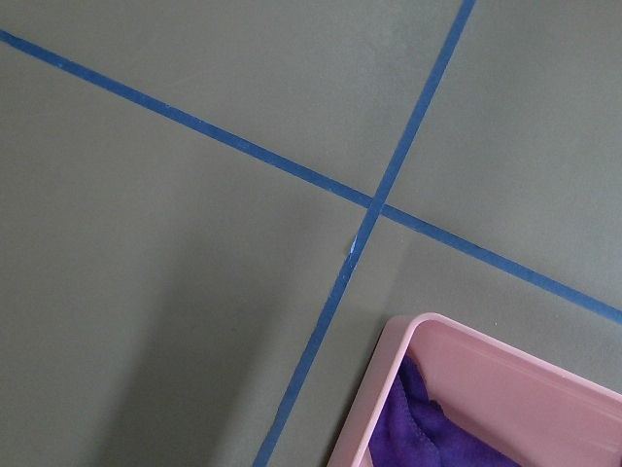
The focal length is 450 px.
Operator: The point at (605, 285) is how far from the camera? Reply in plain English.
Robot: The z-distance from the camera to the point at (605, 285) is 368 millimeters.
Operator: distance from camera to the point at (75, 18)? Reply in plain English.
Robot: In camera coordinates, the point at (75, 18) has a depth of 379 millimeters.
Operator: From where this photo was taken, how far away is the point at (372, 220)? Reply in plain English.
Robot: The distance between the camera and the point at (372, 220) comes out to 369 millimeters.
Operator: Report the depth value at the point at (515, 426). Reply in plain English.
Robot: From the viewpoint of this photo, the point at (515, 426) is 354 millimeters away.
